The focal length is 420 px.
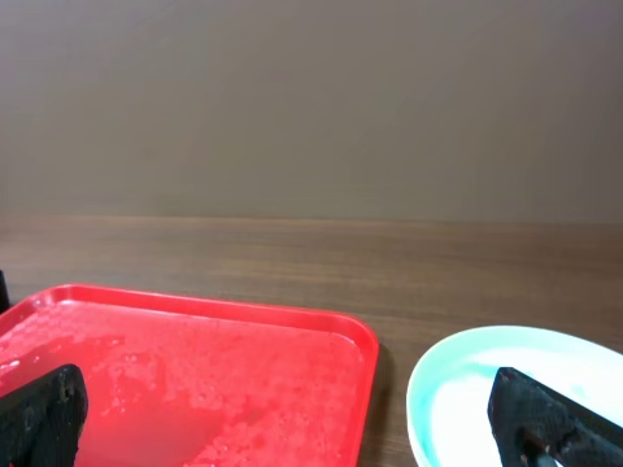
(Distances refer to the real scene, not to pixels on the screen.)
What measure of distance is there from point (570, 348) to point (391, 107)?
0.353m

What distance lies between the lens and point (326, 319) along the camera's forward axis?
1.308 ft

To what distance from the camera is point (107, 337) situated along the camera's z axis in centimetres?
41.4

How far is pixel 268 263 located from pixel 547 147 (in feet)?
1.238

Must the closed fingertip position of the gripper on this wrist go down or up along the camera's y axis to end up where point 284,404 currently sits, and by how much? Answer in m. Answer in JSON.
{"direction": "down", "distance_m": 0.097}

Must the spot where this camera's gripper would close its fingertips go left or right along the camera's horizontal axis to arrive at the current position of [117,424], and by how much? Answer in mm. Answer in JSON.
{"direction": "left", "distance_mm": 143}

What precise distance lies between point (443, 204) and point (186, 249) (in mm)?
368

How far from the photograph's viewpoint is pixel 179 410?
1.061ft

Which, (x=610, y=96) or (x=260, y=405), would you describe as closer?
(x=260, y=405)

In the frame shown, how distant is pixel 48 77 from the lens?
648 mm

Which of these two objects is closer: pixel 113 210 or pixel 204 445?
pixel 204 445

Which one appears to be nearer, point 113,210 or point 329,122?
point 329,122

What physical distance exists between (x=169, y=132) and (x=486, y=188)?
47.0cm

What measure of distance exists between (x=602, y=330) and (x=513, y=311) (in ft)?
0.232

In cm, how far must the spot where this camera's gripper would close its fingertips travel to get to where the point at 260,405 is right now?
25.2

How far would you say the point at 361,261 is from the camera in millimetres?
524

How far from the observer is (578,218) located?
1.859 feet

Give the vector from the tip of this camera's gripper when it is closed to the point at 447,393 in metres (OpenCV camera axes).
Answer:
(0.103, 0.081, 0.214)

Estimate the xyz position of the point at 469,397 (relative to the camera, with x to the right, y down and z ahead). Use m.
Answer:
(0.113, 0.118, 0.309)

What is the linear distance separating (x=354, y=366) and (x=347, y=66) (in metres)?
0.379

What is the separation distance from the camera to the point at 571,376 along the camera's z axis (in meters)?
0.318

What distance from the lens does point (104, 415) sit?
1.062 feet

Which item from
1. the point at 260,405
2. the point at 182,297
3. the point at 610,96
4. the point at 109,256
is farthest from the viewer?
the point at 109,256

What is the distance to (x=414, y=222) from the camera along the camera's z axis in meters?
0.613

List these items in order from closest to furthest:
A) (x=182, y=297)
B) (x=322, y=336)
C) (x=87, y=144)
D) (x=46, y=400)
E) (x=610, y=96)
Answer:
(x=46, y=400)
(x=322, y=336)
(x=182, y=297)
(x=610, y=96)
(x=87, y=144)

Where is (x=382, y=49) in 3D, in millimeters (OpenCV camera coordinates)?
(88, -229, 528)

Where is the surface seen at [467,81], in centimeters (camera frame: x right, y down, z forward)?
(19.1, -18.7, 52.3)
